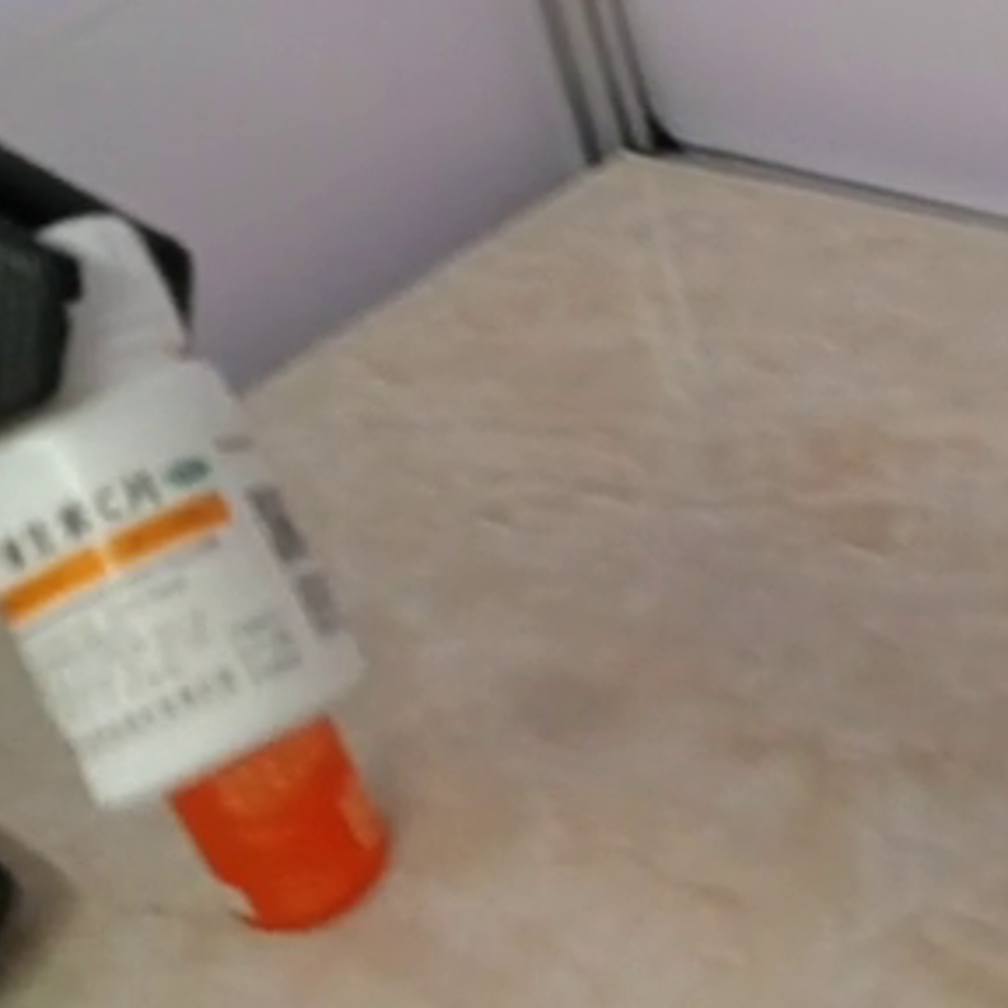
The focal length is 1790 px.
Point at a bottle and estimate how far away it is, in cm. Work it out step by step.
Position in the image: (152, 575)
Edge pixels: (21, 657), (290, 523)
Size in the image = √((290 − 21)² + (657 − 523)²) = 301 px
Real size ≈ 3.2 cm
Depth = focal length × real size ÷ size in the image = 1790 × 3.2 ÷ 301 = 19.0 cm
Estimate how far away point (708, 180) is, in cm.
88.3
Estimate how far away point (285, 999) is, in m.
0.494
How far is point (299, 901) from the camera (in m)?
0.507
